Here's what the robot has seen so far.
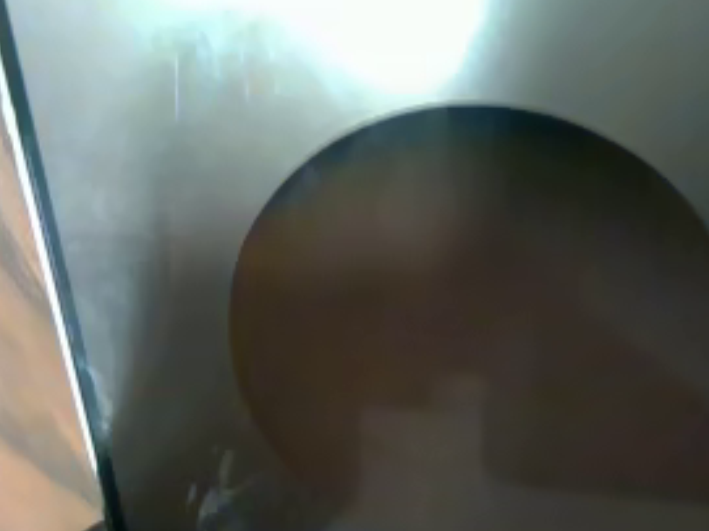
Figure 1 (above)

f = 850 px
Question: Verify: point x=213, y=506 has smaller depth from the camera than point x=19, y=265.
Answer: Yep

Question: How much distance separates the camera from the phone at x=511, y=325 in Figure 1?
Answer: I'd estimate 7.9 centimeters.

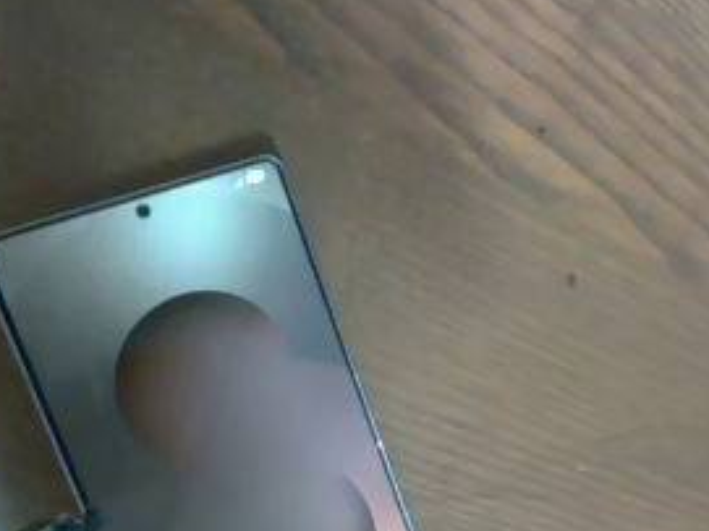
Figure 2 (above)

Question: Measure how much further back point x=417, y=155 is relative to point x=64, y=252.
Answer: Point x=417, y=155 is 5.1 centimeters farther back.

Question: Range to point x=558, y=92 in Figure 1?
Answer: I'd say 7.0 centimeters.

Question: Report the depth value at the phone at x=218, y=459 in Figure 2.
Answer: 23.4 centimeters or so.

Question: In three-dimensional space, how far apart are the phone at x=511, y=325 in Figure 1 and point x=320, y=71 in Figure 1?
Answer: Estimated: 2.9 centimeters.

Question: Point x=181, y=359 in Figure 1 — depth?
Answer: It's about 8.7 centimeters away.

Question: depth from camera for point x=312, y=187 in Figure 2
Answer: 25.9 centimeters.

